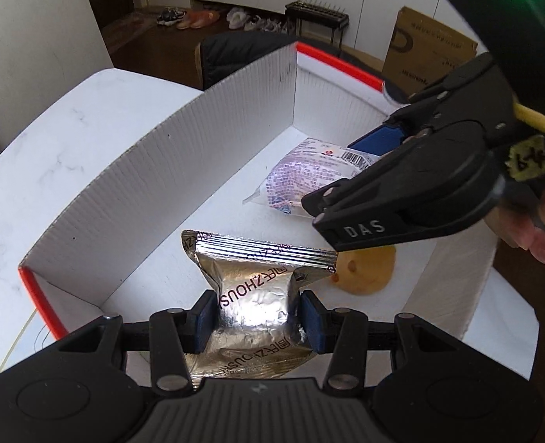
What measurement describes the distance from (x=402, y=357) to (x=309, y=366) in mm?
149

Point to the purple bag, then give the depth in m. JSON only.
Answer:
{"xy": [300, 177], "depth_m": 0.193}

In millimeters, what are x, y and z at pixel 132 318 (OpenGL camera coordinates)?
(-117, -82, -217)

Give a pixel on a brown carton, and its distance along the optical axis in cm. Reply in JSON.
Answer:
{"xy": [429, 56], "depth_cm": 117.1}

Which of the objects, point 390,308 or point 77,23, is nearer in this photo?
point 390,308

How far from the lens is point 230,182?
28.1 centimetres

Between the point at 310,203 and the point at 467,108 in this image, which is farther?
the point at 310,203

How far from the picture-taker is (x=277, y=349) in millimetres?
132

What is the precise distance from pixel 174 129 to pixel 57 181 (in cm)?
22.1

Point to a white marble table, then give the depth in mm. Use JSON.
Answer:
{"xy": [27, 185], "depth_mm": 284}

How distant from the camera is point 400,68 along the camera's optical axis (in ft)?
4.374

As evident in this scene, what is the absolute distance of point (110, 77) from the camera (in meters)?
0.381

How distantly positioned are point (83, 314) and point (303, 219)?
199 millimetres

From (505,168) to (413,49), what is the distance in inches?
62.33

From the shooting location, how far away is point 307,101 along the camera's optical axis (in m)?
0.274

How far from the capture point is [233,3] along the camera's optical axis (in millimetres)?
1731

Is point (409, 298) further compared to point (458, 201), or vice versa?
point (409, 298)

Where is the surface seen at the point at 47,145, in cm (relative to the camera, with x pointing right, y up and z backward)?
(-31.8, 11.0, -31.5)

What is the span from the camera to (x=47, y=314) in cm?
11.7

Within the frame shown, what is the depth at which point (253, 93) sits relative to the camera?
22.9 centimetres

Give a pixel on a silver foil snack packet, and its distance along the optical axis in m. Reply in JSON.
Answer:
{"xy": [255, 278], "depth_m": 0.147}
